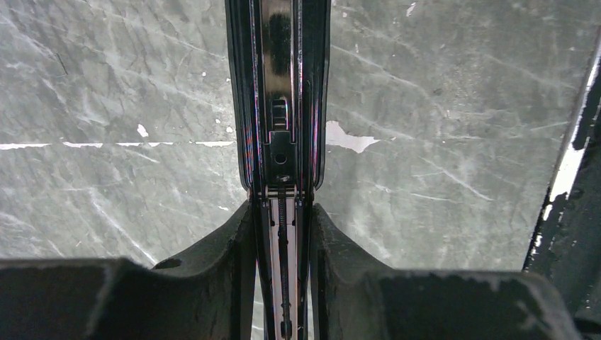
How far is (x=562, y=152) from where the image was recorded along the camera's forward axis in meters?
0.173

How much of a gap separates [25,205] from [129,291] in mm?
285

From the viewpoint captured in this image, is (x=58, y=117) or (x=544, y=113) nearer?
(x=544, y=113)

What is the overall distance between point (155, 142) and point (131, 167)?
0.097 ft

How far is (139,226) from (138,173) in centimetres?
4.6

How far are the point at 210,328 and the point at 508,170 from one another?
188 mm

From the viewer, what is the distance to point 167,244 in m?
0.239

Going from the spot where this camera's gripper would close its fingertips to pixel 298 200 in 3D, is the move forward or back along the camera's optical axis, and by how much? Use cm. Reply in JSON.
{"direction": "back", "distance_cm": 2.8}

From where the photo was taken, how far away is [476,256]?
208 mm

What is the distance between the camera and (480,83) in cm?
16.3

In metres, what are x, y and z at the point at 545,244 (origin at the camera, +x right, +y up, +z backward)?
(0.160, -0.048, -0.197)

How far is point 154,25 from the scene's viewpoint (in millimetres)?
172

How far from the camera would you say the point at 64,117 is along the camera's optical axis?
0.204 metres

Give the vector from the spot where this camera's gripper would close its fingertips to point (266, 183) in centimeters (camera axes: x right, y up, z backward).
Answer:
(-0.7, 1.3, 3.3)

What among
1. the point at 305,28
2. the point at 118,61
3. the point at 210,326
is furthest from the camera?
the point at 118,61

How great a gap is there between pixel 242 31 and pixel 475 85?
0.131m

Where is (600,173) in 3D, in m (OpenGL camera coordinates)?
(0.173, -0.001, -0.174)

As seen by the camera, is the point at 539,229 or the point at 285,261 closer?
the point at 285,261

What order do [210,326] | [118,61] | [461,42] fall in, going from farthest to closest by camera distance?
[118,61]
[461,42]
[210,326]

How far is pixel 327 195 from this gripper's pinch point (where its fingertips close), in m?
0.059

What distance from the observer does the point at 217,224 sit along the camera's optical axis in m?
0.225

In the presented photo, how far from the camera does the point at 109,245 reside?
0.248 metres

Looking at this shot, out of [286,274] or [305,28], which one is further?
[286,274]

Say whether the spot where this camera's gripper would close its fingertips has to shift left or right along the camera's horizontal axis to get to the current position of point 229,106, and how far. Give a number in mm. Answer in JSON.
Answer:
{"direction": "left", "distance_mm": 36}

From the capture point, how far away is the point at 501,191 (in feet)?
0.613

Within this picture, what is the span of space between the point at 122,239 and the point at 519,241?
290 millimetres

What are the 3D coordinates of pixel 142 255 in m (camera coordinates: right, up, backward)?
(-0.128, -0.068, -0.248)
